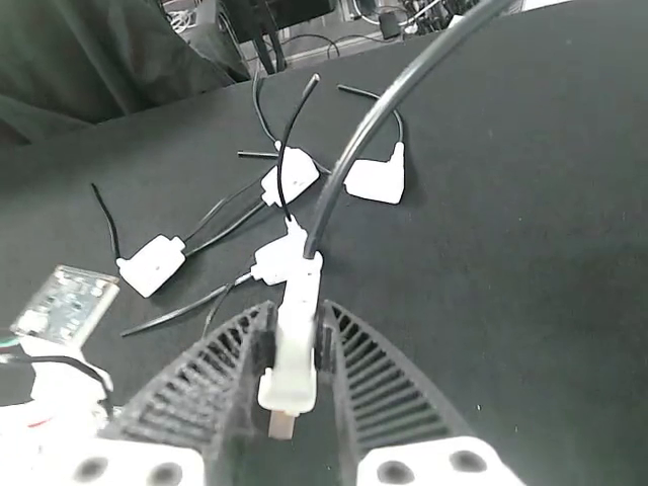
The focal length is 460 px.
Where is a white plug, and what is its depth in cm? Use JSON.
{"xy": [160, 257], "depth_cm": 40.1}
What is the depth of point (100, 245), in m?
0.45
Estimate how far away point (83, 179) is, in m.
0.49
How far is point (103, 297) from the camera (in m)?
0.42
